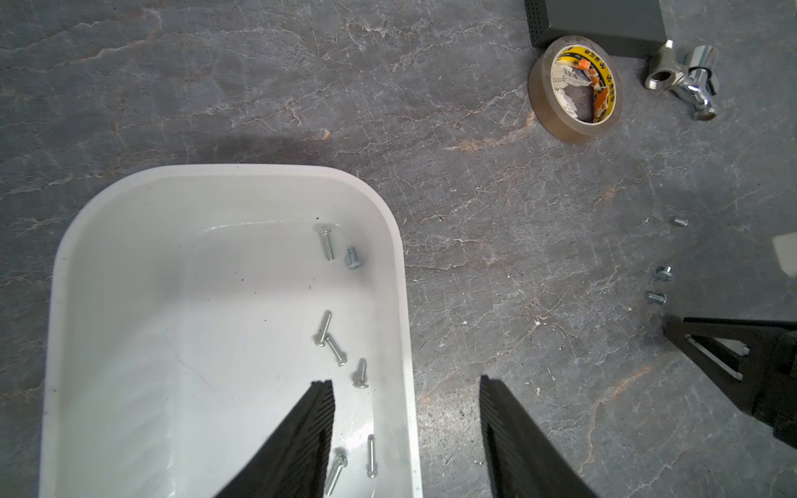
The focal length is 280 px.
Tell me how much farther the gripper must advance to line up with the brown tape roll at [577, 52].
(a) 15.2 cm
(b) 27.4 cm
(b) 27.4 cm
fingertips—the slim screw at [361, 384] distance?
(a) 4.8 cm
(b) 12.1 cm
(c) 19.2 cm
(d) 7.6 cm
(b) 12.1 cm
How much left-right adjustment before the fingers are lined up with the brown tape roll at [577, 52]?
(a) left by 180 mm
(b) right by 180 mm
(b) right by 180 mm
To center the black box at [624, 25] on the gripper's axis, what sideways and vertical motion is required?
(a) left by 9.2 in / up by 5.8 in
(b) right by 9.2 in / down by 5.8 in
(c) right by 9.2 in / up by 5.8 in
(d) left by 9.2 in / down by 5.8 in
(c) right by 9.2 in / up by 5.8 in
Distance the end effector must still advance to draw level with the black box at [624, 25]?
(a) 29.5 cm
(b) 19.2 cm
(a) 29.5 cm
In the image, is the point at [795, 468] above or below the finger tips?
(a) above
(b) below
(b) below
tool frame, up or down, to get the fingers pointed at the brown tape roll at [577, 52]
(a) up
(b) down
(a) up
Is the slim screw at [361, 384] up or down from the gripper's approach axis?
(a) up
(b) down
(b) down
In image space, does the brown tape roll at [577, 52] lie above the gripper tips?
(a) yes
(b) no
(a) yes
